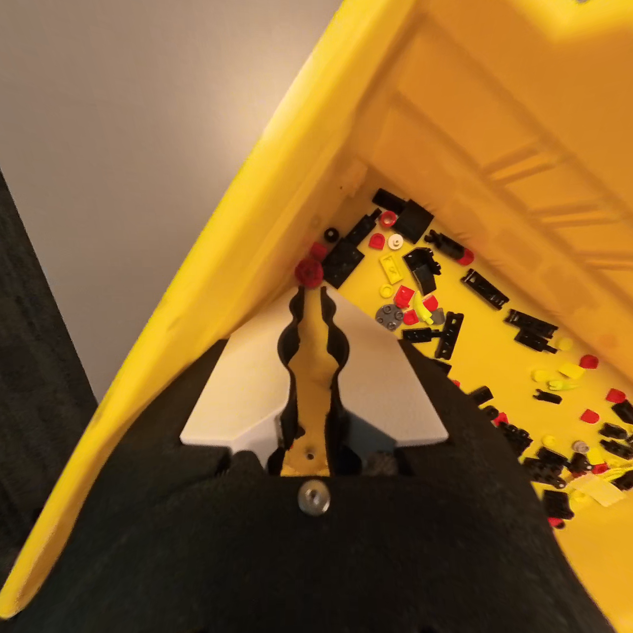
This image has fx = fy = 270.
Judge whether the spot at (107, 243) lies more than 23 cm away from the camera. no
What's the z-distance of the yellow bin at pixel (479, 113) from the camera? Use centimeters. 7.1
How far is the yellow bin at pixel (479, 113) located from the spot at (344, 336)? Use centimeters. 7.5
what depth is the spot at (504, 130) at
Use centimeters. 7.1
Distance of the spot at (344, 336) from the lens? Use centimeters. 9.9
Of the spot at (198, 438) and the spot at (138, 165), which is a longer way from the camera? spot at (138, 165)
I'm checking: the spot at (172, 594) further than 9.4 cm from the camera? no
